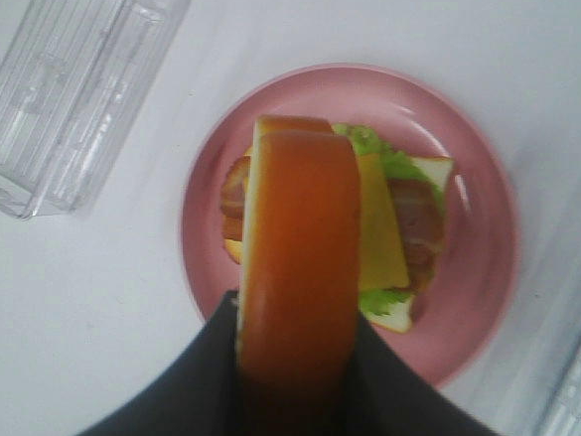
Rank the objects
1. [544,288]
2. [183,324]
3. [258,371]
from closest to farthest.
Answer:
1. [258,371]
2. [544,288]
3. [183,324]

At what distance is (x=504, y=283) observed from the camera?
0.284m

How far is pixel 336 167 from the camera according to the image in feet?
0.293

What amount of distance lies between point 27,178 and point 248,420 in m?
0.363

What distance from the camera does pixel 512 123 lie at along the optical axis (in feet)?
1.027

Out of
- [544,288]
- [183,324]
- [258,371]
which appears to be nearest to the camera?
[258,371]

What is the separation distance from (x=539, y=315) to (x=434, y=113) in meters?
0.136

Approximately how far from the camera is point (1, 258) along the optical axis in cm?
38.6

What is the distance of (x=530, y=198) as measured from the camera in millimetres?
308

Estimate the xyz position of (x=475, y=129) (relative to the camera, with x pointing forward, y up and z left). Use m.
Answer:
(0.286, 0.051, -0.106)

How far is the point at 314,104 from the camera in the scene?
33.3 cm

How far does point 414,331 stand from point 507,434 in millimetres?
77

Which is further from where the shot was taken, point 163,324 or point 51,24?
point 51,24

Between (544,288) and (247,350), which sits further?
(544,288)

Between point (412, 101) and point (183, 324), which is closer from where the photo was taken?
point (412, 101)

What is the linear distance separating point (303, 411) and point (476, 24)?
1.005ft

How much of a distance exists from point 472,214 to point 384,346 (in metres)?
0.235

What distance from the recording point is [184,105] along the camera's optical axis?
361mm

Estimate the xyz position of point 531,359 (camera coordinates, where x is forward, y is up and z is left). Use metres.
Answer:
(0.303, -0.083, -0.143)

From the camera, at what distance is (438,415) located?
7.1 cm

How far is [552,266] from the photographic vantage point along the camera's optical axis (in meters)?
0.303

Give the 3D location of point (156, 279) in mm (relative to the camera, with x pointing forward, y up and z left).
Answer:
(358, -44, 96)

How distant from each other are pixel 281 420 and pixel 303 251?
29 mm
